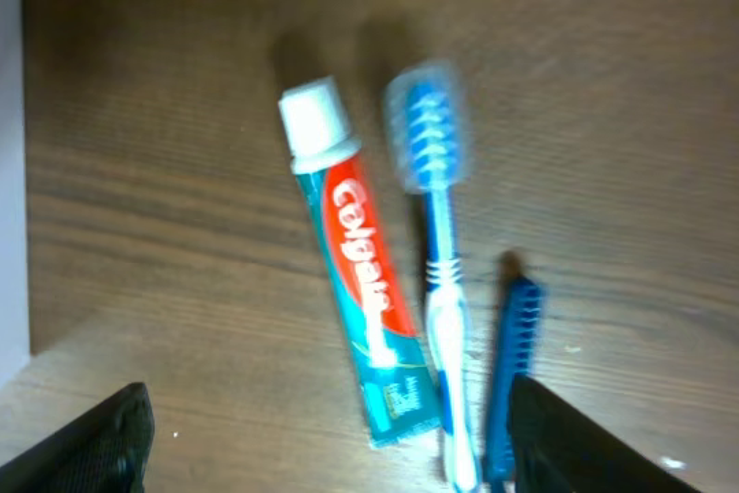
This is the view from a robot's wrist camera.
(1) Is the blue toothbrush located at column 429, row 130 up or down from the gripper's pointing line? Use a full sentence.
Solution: In the tool frame, the vertical direction toward the blue toothbrush located at column 429, row 130 is up.
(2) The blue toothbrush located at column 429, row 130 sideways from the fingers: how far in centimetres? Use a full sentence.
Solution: To be in line with the blue toothbrush located at column 429, row 130, the fingertips should slide 3.4 centimetres to the right.
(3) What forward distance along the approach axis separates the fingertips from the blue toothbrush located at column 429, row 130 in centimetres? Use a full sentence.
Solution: To be level with the blue toothbrush located at column 429, row 130, the gripper must still advance 6.1 centimetres.
